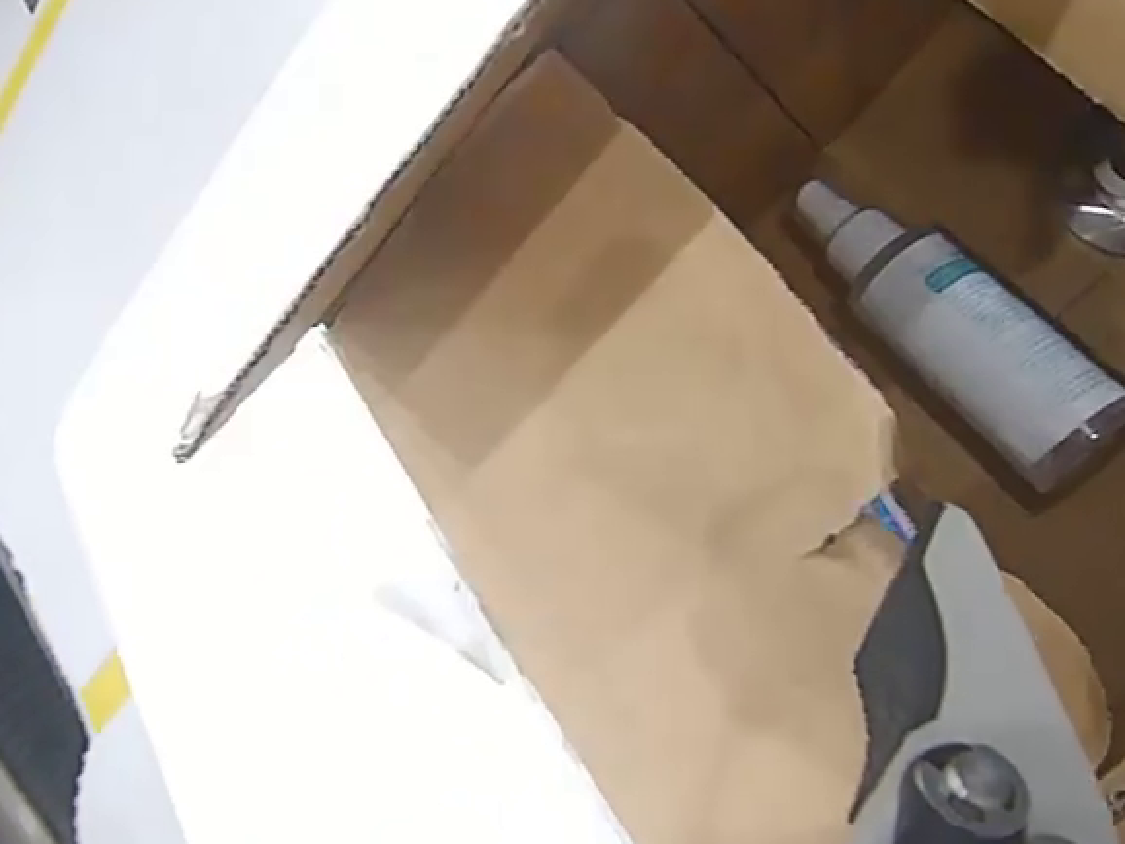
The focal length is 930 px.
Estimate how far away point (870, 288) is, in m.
0.345
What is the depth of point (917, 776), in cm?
8.0
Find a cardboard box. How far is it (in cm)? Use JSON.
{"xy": [643, 327], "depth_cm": 24.2}
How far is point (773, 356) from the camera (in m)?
0.217
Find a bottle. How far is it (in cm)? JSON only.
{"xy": [954, 321], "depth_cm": 32.4}
